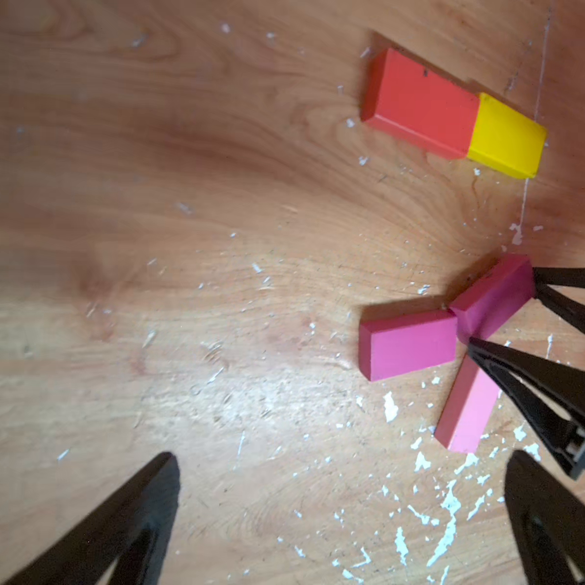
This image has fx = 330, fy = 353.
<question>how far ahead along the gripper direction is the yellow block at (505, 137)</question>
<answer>~13.9 cm</answer>
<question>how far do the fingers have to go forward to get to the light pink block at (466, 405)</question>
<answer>~9.7 cm</answer>
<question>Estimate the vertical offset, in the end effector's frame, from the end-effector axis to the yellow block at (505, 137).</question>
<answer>7.3 cm up</answer>
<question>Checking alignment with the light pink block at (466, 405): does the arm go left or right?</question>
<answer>right</answer>
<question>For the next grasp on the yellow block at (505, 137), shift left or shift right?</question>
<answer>right</answer>
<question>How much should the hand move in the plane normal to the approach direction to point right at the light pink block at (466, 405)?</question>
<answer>8.3 cm right, 7.8 cm down</answer>
